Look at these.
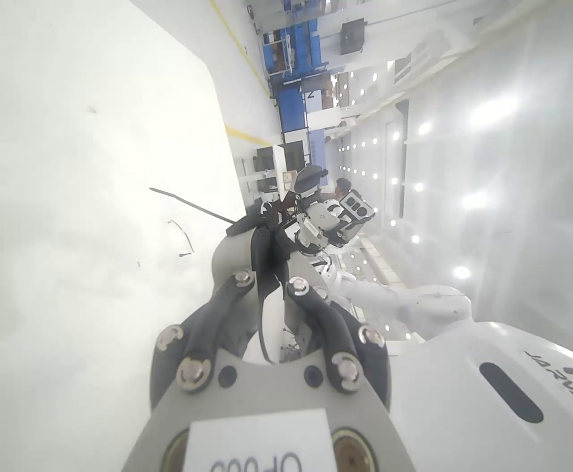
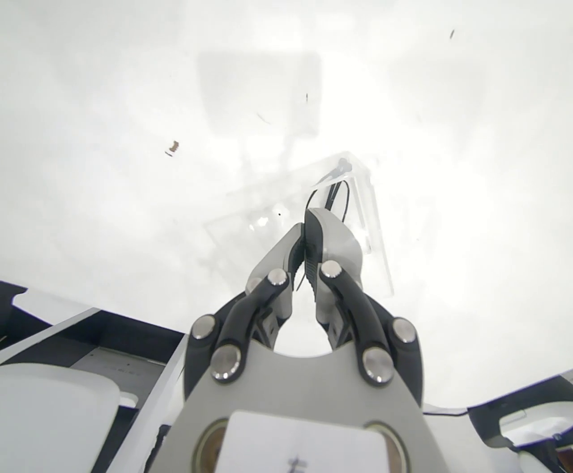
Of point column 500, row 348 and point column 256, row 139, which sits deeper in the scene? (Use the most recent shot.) point column 500, row 348
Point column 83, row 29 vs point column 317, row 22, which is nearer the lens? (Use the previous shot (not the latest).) point column 83, row 29
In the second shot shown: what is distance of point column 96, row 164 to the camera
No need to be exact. 5in
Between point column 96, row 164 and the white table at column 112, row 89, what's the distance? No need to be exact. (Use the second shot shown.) 2in
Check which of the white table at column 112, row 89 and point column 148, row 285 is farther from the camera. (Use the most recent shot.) point column 148, row 285
